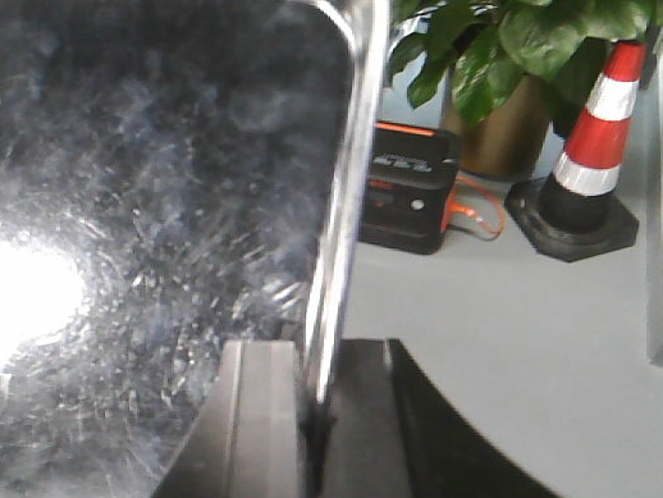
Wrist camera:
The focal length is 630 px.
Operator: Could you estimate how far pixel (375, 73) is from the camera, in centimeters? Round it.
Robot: Roughly 16 centimeters from the viewpoint.
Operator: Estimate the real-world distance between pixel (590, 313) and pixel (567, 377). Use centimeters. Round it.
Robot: About 19 centimeters.
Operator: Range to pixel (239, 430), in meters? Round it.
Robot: Maybe 0.09 meters.
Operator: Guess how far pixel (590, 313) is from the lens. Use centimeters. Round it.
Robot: Maybe 138 centimeters.
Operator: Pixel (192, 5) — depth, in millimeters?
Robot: About 191 millimeters from the camera.
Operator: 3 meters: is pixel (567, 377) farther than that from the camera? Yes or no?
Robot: no
